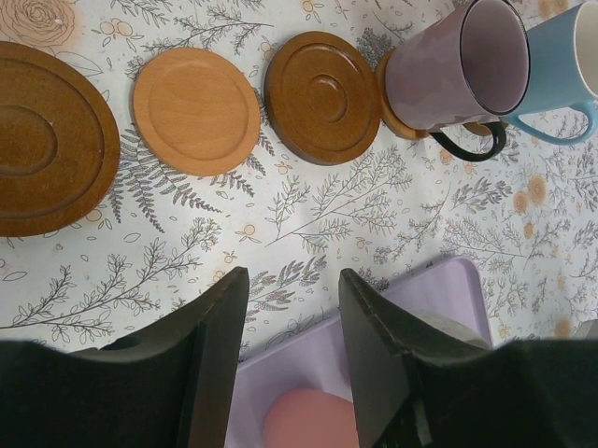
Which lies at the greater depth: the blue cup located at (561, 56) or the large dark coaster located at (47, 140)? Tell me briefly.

The blue cup lies farther out.

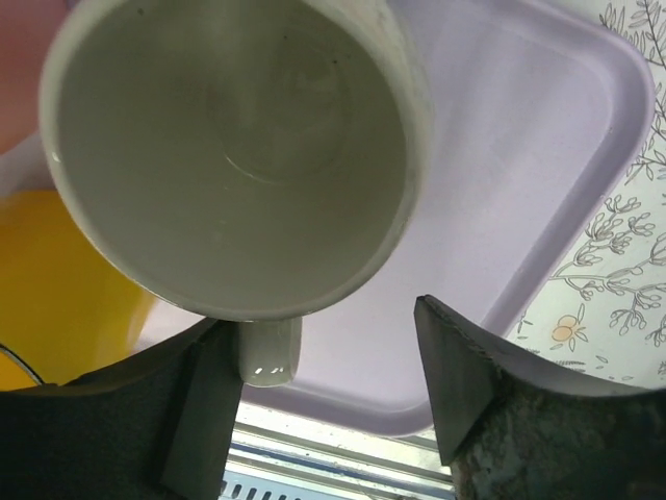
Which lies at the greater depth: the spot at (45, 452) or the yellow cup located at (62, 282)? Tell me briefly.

The yellow cup located at (62, 282) lies farther out.

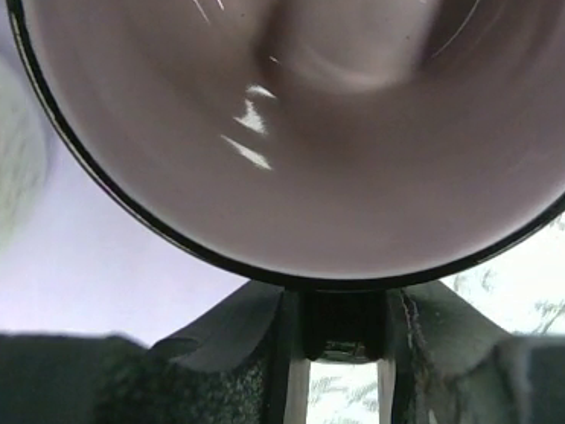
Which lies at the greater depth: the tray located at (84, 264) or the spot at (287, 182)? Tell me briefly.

The tray located at (84, 264) lies farther out.

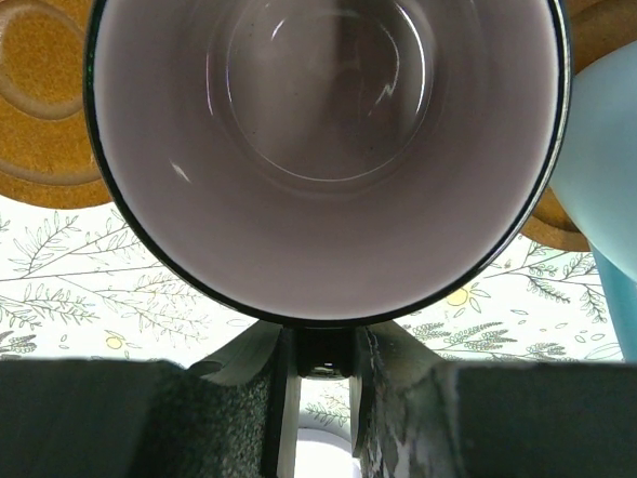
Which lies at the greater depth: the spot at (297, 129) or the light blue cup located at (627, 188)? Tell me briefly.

The spot at (297, 129) lies farther out.

